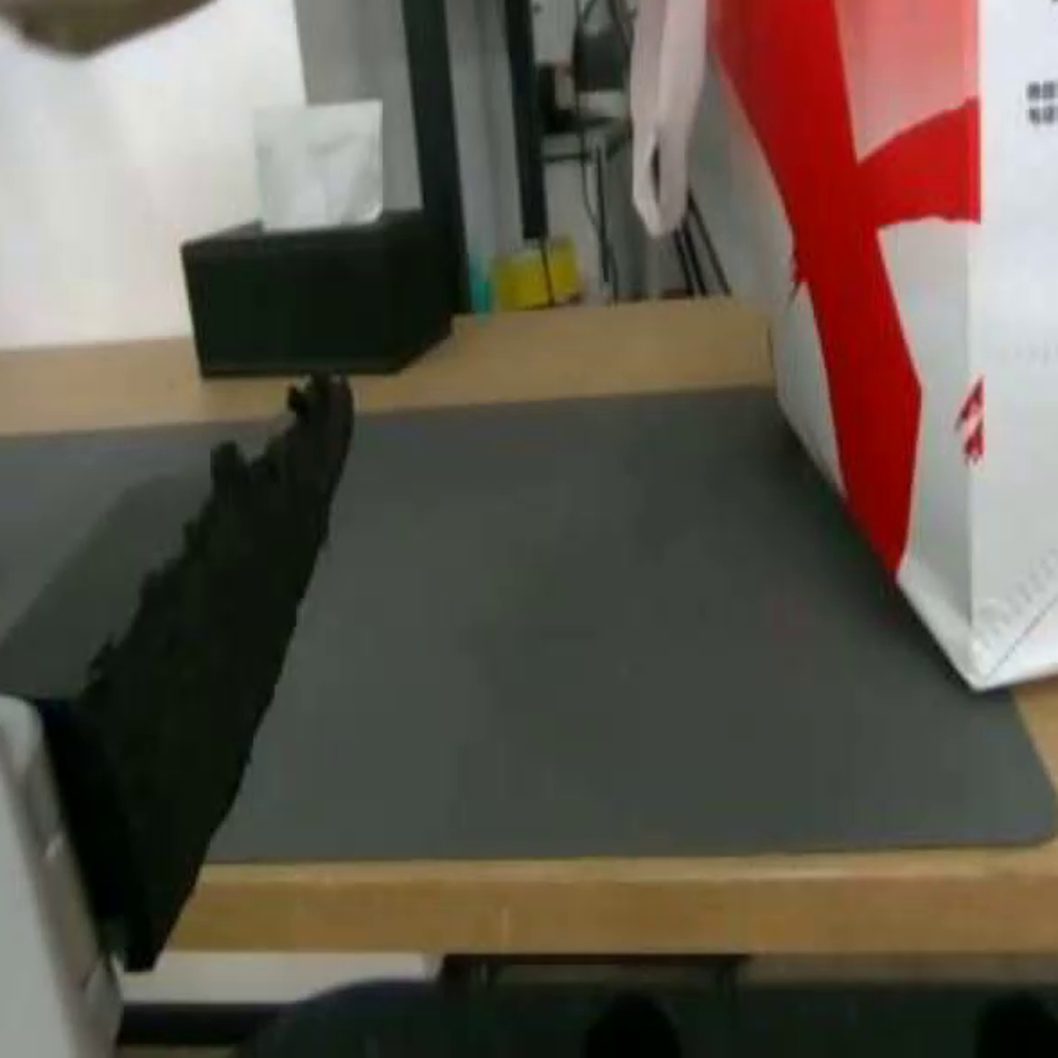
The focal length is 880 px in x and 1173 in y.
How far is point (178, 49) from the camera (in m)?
0.902
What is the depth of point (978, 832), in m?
0.286
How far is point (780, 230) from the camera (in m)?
0.379
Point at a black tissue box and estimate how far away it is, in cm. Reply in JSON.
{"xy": [345, 300], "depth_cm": 75.3}
